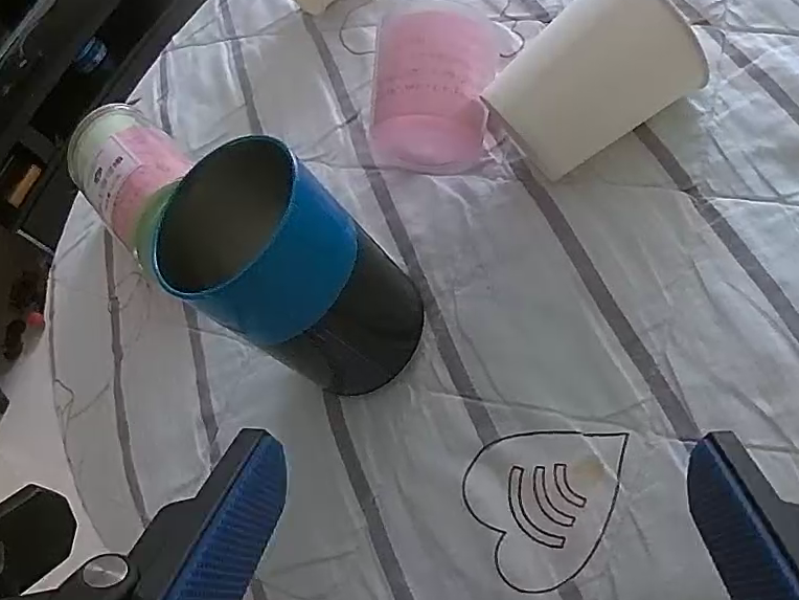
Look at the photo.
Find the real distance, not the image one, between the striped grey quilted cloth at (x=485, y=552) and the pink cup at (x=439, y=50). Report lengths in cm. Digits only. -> 22.0
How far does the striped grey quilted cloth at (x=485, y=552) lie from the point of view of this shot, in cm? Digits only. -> 23.2
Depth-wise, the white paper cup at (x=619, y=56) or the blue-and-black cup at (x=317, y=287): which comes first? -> blue-and-black cup
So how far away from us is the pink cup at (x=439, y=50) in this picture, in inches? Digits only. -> 11.4
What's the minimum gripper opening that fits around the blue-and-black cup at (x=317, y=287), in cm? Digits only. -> 5.8
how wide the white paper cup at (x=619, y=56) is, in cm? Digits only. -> 5.9
